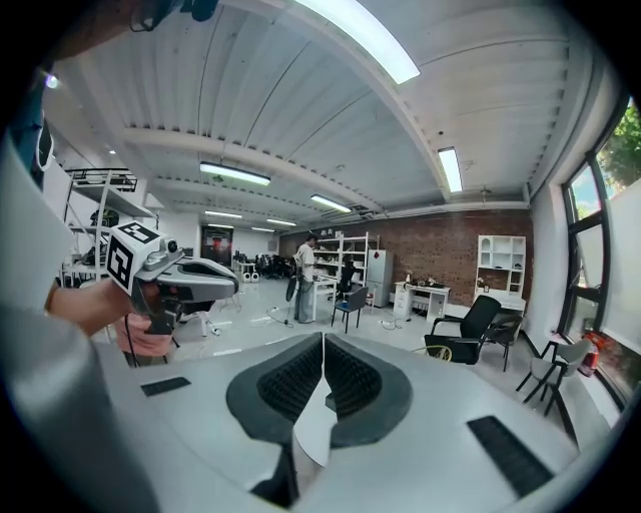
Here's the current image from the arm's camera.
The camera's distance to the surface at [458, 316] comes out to 9 feet.
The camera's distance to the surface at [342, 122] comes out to 5 feet.
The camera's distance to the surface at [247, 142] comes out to 6 feet.
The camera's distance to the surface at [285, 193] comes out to 14 feet.
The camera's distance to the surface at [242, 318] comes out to 9 feet.
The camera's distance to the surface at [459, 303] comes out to 9 feet.
